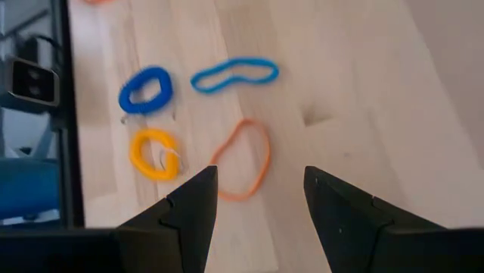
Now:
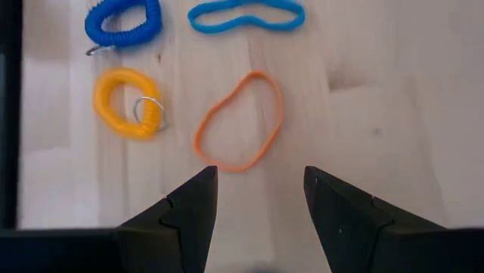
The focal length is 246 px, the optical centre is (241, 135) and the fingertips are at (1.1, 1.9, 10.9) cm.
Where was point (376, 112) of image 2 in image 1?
[344, 139]
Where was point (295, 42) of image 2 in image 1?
[274, 91]
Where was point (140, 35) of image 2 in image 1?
[157, 102]
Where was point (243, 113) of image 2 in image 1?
[240, 153]
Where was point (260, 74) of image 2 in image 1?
[249, 121]
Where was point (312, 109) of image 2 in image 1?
[293, 143]
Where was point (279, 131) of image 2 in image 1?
[270, 164]
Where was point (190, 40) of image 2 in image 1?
[194, 100]
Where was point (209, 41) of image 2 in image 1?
[208, 99]
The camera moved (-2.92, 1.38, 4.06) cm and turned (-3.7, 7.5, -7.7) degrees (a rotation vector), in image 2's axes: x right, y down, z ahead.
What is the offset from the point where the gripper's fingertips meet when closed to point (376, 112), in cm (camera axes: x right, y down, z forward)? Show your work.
In image 1: (344, 139)
Lens distortion: small
Corrected for the turn = (344, 139) rotated by (3.7, -7.5, 7.7) degrees = (308, 134)
Disparity in x = 308 − 376 = -68 px
Pixels from centre = 308 − 241 = 67 px
Depth = (focal length × move right − pixels from centre × move ahead) ÷ disparity = (246 × (-2.92) − 67 × 4.06) ÷ (-68) = (-718.32 − 272.02) ÷ (-68) = -990.34 ÷ (-68) = 14.6 cm
Right of the camera = (x − centre x) × depth ÷ focal length = (376 − 241) × 14.6 ÷ 246 = 8.0 cm
Down from the camera = (y − centre y) × depth ÷ focal length = (112 − 135) × 14.6 ÷ 246 = -1.4 cm
Offset = (right, down, depth) − fingertips = (8.0, -1.4, 14.6) − (1.1, 1.9, 10.9) = (6.9, -3.3, 3.7) cm
Between the fingers? no
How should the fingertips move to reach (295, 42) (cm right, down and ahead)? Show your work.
In image 1: (274, 91)
Lens distortion: small
Corrected for the turn = (274, 91) rotated by (3.7, -7.5, 7.7) degrees = (249, 78)
Disparity in x = 249 − 295 = -46 px
Pixels from centre = 249 − 241 = 8 px
Depth = (focal length × move right − pixels from centre × move ahead) ÷ disparity = (246 × (-2.92) − 8 × 4.06) ÷ (-46) = (-718.32 − 32.48) ÷ (-46) = -750.8 ÷ (-46) = 16.3 cm
Right of the camera = (x − centre x) × depth ÷ focal length = (295 − 241) × 16.3 ÷ 246 = 3.6 cm
Down from the camera = (y − centre y) × depth ÷ focal length = (42 − 135) × 16.3 ÷ 246 = -6.2 cm
Offset = (right, down, depth) − fingertips = (3.6, -6.2, 16.3) − (1.1, 1.9, 10.9) = (2.5, -8.1, 5.4) cm
Between the fingers? no
